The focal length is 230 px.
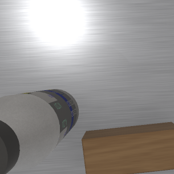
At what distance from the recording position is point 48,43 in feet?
0.818

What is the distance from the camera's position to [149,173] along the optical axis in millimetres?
241

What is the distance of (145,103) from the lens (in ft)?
0.785

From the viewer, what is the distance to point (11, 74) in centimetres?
25.4

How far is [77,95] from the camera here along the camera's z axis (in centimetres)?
24.7

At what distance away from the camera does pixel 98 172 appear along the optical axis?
0.209 metres

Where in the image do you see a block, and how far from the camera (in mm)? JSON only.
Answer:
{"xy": [132, 150], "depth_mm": 205}

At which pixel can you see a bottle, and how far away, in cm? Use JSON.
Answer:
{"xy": [2, 141], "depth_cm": 10.4}

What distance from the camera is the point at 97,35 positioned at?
243 millimetres
